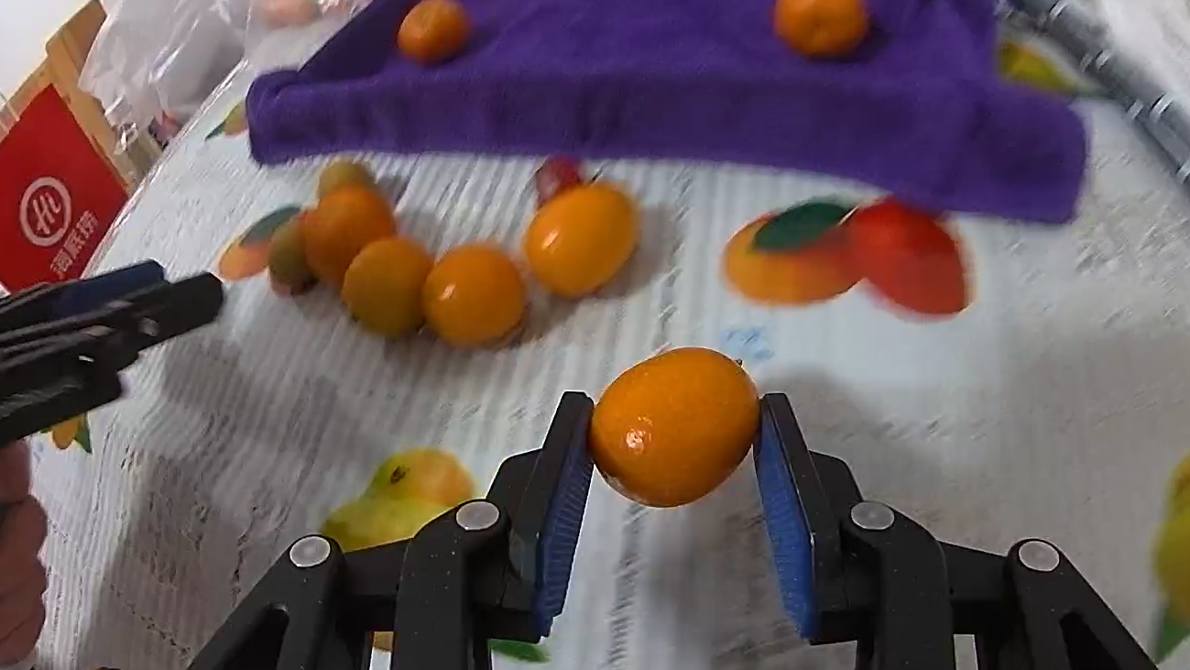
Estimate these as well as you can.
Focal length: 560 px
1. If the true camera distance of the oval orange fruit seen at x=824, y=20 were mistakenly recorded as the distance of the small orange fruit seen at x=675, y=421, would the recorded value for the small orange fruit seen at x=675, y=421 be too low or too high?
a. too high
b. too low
a
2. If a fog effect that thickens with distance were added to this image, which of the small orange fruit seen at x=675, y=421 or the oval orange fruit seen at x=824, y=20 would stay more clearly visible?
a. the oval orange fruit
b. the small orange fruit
b
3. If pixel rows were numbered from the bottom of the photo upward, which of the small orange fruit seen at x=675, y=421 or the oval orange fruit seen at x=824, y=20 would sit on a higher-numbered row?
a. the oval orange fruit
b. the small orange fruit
a
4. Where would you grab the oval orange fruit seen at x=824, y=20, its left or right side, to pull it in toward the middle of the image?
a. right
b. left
b
